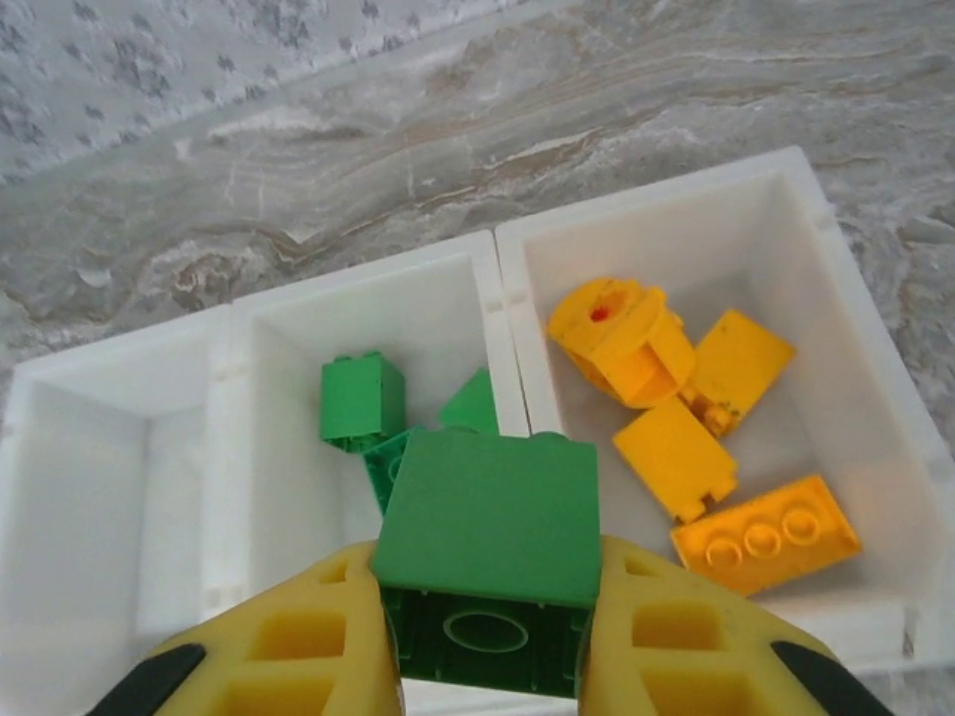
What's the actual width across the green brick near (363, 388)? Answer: 1.6 inches
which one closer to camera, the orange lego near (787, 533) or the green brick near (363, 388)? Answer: the orange lego
